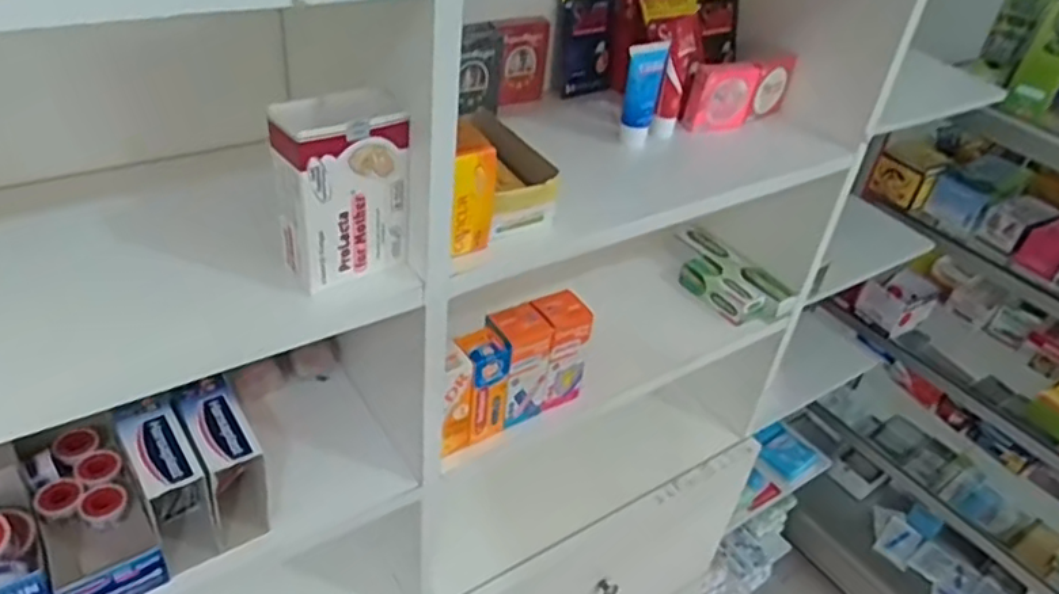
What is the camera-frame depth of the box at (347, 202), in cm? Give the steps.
Edges: (335, 92), (335, 284)
Real span parallel to the image plane ≈ 12.7 cm
Apparent span = 284 - 92 = 192 px
Focal length ≈ 760 px
Distance from the camera = focal length * real span / apparent span = 760 * 12.7 / 192 = 50.3 cm
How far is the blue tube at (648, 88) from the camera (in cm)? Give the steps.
Edges: (650, 42), (636, 147)
Real span parallel to the image plane ≈ 10.0 cm
Apparent span = sqrt((650 - 636)^2 + (147 - 42)^2) = 106 px
Distance from the camera = focal length * real span / apparent span = 760 * 10.0 / 106 = 71.7 cm
